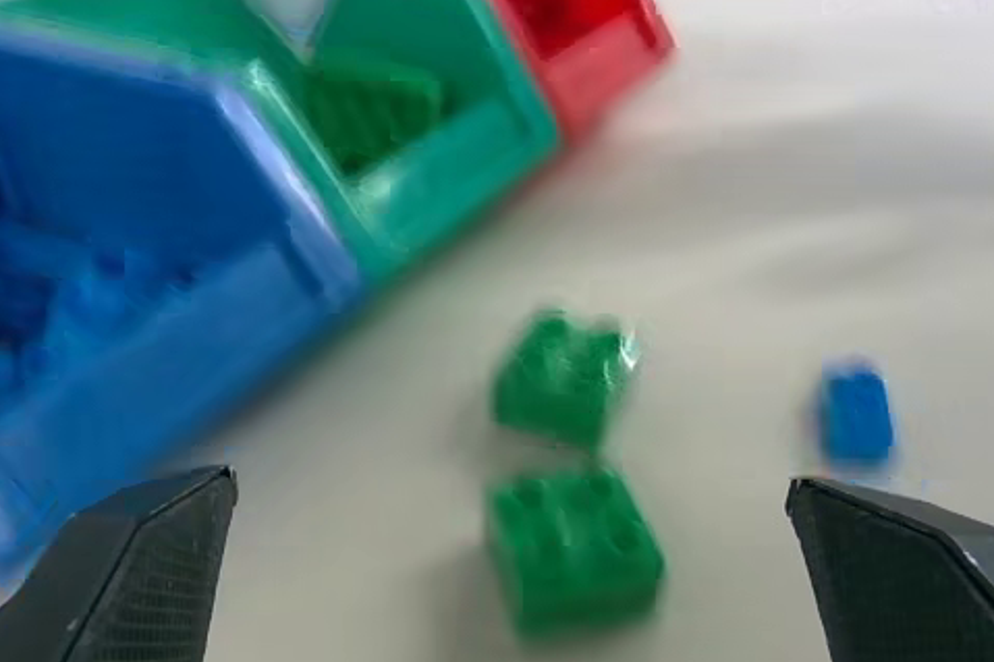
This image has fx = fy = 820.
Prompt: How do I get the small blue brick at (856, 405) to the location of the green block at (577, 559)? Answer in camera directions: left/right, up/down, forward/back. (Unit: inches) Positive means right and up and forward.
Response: -3, -1, -2

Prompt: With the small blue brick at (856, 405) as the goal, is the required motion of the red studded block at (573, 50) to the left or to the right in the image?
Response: right

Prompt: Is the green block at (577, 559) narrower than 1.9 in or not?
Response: Yes.

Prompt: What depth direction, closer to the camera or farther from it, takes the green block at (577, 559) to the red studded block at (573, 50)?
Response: farther

